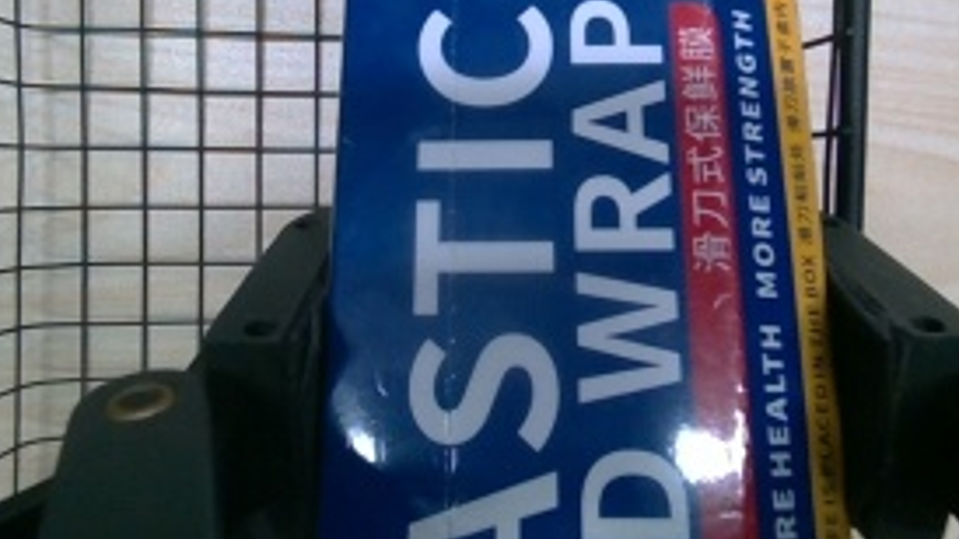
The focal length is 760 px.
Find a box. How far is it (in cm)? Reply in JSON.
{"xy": [582, 449], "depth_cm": 7.3}
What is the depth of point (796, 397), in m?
0.075
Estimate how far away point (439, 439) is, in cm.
7.4
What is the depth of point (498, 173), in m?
0.079
